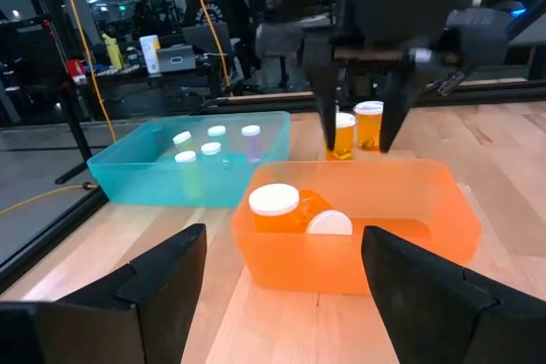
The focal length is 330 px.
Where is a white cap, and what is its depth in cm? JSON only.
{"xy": [272, 197], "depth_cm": 30.3}
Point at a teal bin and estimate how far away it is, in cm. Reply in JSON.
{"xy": [140, 176], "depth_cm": 42.8}
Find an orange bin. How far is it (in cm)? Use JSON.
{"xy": [398, 195], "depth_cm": 33.9}
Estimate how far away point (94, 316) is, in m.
0.048
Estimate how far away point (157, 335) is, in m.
0.069
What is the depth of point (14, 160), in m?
3.331
